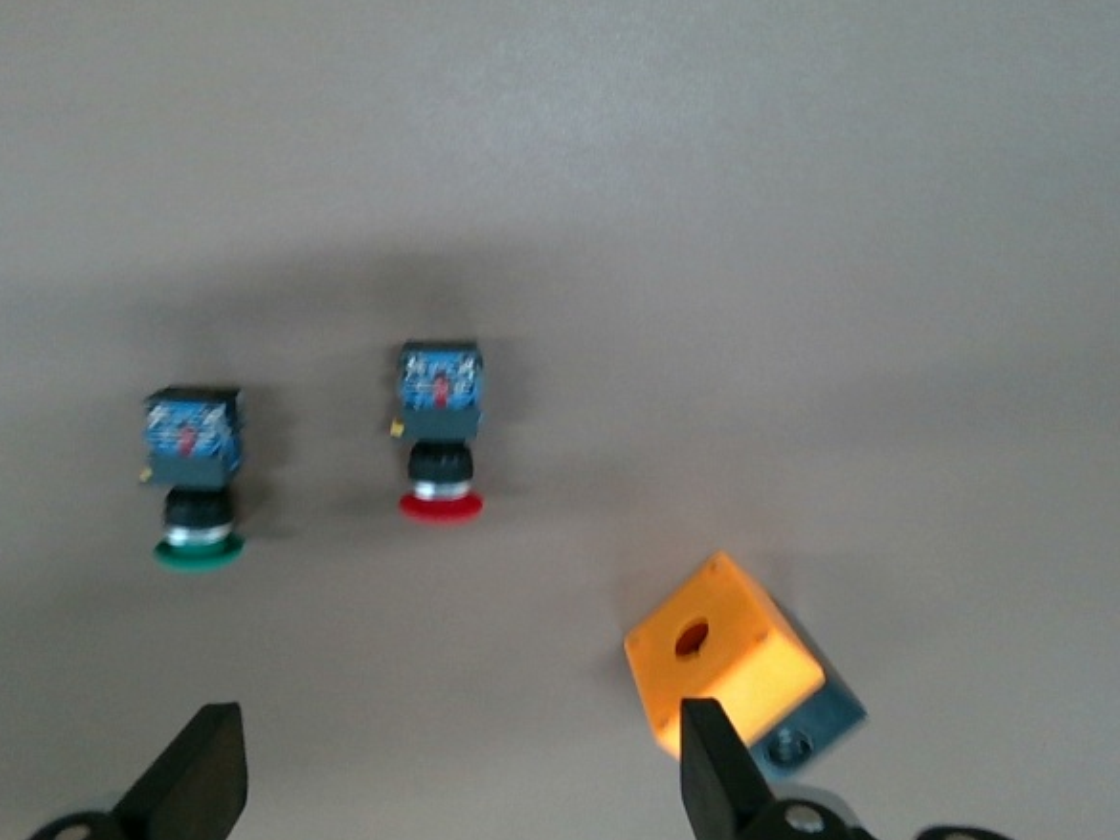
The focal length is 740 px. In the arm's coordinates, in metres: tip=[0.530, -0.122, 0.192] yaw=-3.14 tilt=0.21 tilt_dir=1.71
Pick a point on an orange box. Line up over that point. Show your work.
Orange box: pixel (736, 661)
Where the gripper would land: (471, 453)
Gap right in the picture ≈ 0.110 m
Gap up in the picture ≈ -0.078 m
Picture right, in the arm's axes = (cos(yaw), sin(yaw)) = (cos(-3.14), sin(-3.14)) = (-1.000, -0.002)
Picture up, in the arm's axes = (-sin(yaw), cos(yaw)) = (0.002, -1.000)
Move = gap right * picture right + gap up * picture up = 0.110 * (-1.000, -0.002) + (-0.078) * (0.002, -1.000) = (-0.110, 0.078) m
Goal = tip + move = (0.530, -0.122) + (-0.110, 0.078) = (0.420, -0.044) m
Length of the move = sqrt((-0.110)^2 + 0.078^2) = 0.135 m
Lined up before the move (within 0.02 m)? 0.135 >= 0.02, so no
